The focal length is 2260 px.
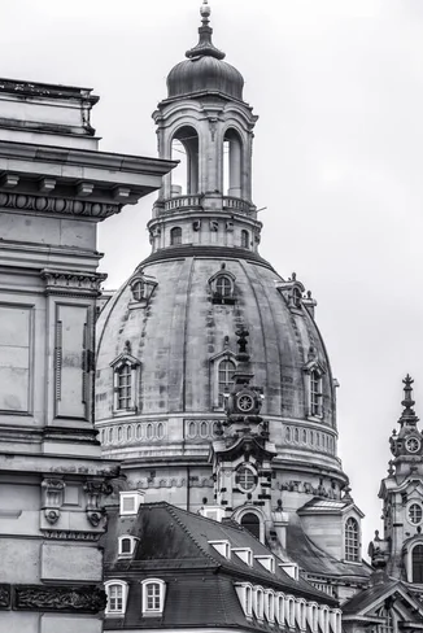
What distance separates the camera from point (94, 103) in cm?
3771

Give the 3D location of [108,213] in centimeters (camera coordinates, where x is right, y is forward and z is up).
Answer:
(-167, 3648, 167)

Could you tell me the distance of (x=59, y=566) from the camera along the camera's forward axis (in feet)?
114

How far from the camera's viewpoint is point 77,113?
123ft

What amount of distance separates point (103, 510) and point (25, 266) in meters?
4.08

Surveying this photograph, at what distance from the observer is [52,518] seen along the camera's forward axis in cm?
3490

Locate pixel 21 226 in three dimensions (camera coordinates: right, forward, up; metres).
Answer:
(-3.04, 36.10, 1.44)

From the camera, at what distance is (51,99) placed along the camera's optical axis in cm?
3755

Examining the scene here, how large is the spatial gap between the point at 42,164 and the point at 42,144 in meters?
0.51

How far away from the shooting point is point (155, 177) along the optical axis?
36.5 meters

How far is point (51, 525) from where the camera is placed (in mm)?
34901

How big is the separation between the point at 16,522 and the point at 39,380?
2.35 m

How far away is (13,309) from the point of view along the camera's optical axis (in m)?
36.0

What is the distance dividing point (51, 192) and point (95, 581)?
6.22 meters

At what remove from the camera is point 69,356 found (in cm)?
3586

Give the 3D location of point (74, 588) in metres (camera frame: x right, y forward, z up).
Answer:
(-2.11, 34.71, -4.18)

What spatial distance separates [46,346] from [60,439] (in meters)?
1.53

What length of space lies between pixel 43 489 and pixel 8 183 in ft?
15.9
